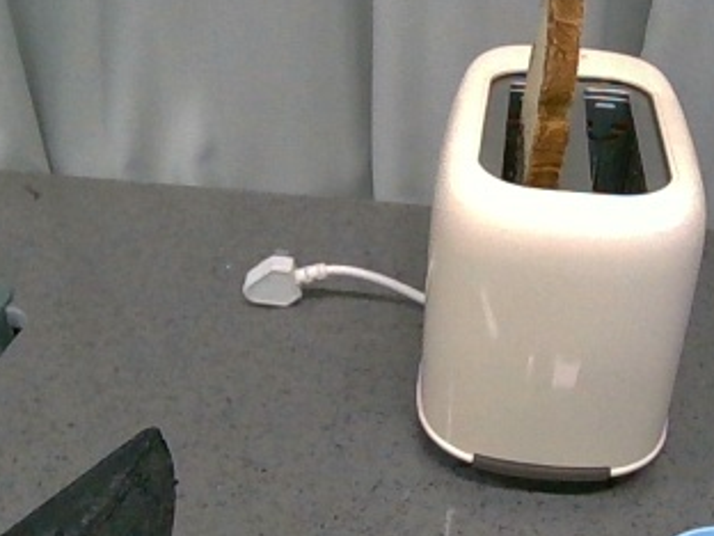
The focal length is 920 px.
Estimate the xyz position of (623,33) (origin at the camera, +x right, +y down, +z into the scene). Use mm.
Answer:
(193, -170, 650)

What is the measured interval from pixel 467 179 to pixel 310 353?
0.676ft

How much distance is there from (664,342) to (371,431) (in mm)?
177

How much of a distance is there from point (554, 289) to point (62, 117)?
0.522 meters

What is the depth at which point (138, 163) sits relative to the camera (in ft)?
2.611

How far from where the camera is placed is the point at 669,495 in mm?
469

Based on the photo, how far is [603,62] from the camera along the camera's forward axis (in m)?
0.536

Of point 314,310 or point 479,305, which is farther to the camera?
point 314,310

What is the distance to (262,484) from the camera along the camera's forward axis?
48.3cm

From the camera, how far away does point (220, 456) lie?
19.74 inches

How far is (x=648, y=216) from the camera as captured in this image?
15.29 inches

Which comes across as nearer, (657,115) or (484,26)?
(657,115)

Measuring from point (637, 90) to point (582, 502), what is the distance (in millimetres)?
232

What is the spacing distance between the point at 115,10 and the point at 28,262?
20.3 centimetres

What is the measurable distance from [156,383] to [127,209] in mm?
230

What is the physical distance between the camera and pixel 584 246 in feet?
1.276

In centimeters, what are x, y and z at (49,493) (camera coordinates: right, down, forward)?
(-15.6, 11.6, 48.3)

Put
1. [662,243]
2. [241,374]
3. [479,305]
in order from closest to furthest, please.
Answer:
[662,243] < [479,305] < [241,374]

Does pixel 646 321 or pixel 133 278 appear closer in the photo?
pixel 646 321

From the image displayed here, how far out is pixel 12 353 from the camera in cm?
58.9

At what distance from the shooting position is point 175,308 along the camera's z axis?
2.056ft

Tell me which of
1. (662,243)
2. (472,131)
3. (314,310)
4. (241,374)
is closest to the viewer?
(662,243)

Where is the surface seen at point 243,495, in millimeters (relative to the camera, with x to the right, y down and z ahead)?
(-58, 118, 477)
